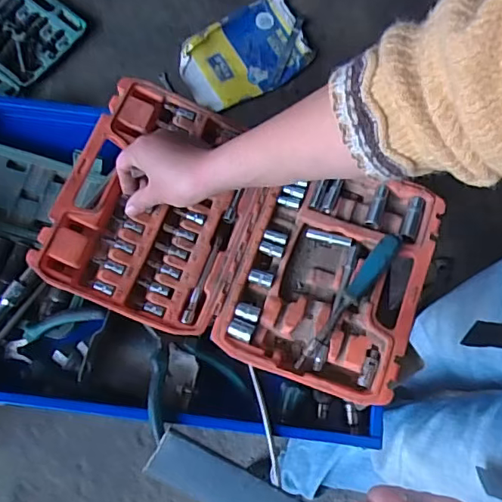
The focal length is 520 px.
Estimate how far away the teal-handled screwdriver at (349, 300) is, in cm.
53.6
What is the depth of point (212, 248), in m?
0.508
